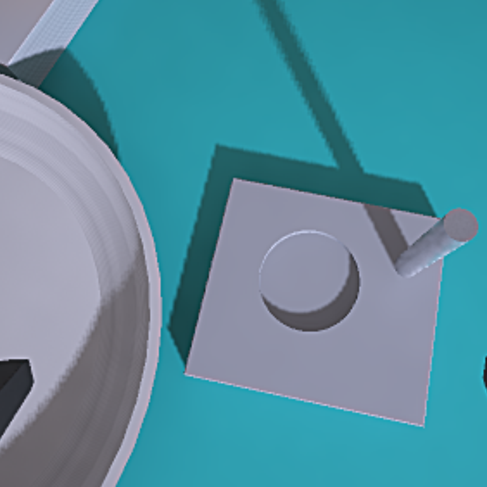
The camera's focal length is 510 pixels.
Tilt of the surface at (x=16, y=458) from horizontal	0°
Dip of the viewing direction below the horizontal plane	77°
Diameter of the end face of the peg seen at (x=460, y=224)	0.4 inches
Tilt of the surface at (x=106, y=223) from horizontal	32°
